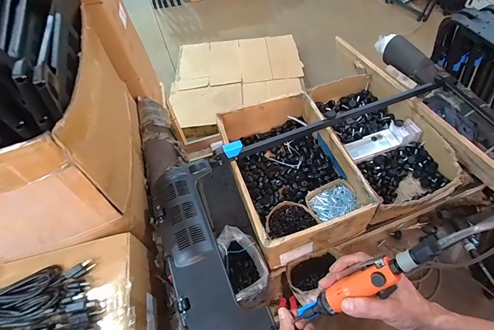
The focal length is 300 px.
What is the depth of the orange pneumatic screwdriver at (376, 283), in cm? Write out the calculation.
Opposite edges: (296, 310), (439, 253)
True span parallel to the image plane ~ 22.6 cm
Span in the image = sqrt((439 - 296)**2 + (310 - 253)**2) = 154 px
Depth = focal length * true span / span in the image = 300 * 22.6 / 154 = 44.0 cm
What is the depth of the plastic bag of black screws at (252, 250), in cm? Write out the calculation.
Opposite edges: (227, 224), (255, 306)
True span parallel to the image plane ~ 23.3 cm
Span in the image = sqrt((255 - 227)**2 + (306 - 224)**2) = 87 px
Depth = focal length * true span / span in the image = 300 * 23.3 / 87 = 80.3 cm
